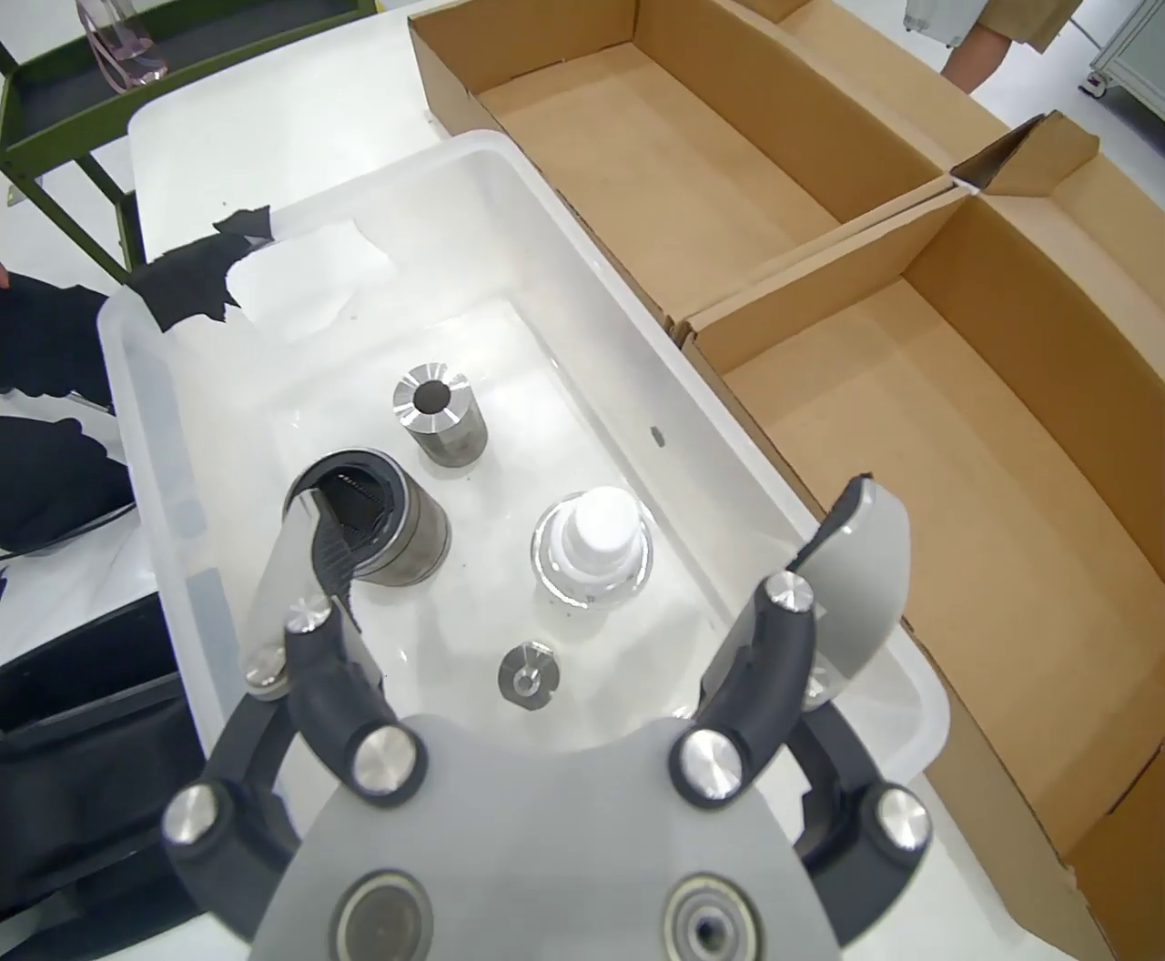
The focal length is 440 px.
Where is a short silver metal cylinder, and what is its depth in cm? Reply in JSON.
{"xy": [434, 405], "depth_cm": 20.6}
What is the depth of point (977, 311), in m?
0.26
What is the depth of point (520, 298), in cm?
28.4
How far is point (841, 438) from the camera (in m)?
0.25
